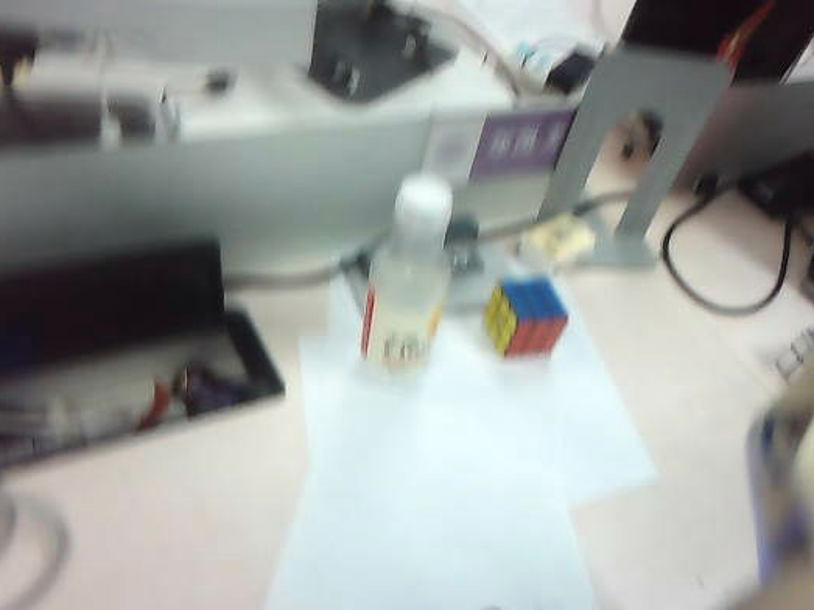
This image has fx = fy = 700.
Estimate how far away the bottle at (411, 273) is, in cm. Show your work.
Physical size ≈ 6.0 cm
Opposite edges: (373, 264), (447, 282)
Apparent size = √((447 − 373)² + (282 − 264)²) = 76 px
Distance = focal length × physical size ÷ apparent size = 700 × 6.0 ÷ 76 = 55.3 cm
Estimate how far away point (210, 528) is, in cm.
52.2
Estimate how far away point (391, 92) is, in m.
0.862
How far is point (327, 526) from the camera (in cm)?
54.5
